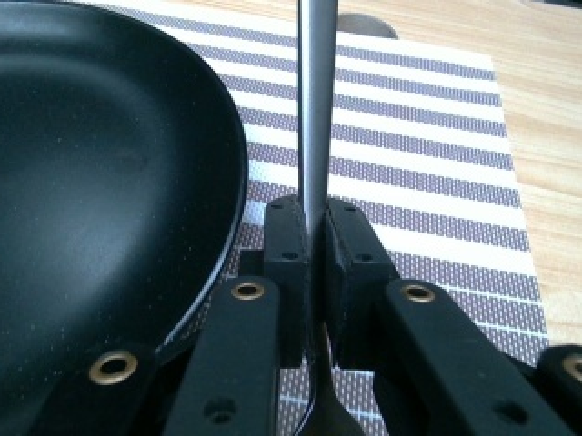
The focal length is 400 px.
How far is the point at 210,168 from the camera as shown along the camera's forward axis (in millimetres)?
151

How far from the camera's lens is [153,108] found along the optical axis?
0.17m

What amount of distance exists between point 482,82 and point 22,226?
0.788ft

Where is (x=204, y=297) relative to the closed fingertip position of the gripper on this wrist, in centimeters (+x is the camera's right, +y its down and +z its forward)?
(-3.0, 1.7, 0.3)

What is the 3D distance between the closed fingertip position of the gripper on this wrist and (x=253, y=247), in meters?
0.04

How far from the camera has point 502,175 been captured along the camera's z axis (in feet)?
0.62

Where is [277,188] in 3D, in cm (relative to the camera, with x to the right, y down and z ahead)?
(-0.6, -1.3, 17.3)

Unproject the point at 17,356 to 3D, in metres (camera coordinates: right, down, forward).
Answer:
(-0.083, 0.042, 0.116)

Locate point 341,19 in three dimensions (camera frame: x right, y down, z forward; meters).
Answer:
(0.032, -0.127, 0.253)

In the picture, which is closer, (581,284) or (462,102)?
(581,284)

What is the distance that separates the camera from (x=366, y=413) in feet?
0.39

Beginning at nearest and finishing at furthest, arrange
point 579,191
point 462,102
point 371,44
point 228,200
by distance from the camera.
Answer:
point 228,200 → point 579,191 → point 462,102 → point 371,44

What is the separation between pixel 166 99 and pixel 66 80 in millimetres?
51

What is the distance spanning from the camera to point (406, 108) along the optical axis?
210 millimetres

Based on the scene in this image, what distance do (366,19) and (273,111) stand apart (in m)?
0.11

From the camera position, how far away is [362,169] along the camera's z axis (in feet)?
0.60

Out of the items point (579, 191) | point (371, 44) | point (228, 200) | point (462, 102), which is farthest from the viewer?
point (371, 44)

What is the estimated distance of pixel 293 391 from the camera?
113 mm

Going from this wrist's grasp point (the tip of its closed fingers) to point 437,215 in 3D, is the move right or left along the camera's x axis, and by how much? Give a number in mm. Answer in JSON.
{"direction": "right", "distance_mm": 59}

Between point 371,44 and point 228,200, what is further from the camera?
point 371,44

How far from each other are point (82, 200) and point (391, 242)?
0.12m

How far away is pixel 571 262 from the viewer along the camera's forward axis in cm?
16.8

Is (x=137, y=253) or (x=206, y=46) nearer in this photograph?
(x=137, y=253)

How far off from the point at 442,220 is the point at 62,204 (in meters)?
0.15

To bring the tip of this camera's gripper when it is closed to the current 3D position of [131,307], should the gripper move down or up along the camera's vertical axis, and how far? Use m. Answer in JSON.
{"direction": "down", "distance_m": 0.022}

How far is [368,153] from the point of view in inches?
7.46

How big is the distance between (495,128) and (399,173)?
67 millimetres
